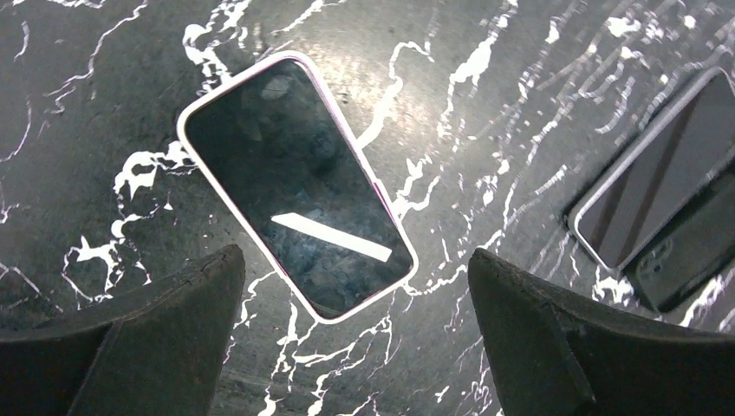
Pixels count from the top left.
More than 10 cm wide: is that true of the bare dark phone located at (266, 136)? Reply YES or NO. NO
More than 10 cm wide: is that true of the phone case located at (266, 62)? Reply YES or NO. NO
Range to the phone case located at (266, 62)? ~18.0 cm
How much length does the phone case located at (266, 62) have? ~15.1 cm
How far is it from the phone case located at (266, 62) over to the bare dark phone located at (266, 136)? ~3.5 cm
Compute the depth of the bare dark phone located at (266, 136) in camera coordinates. ~19.0 cm
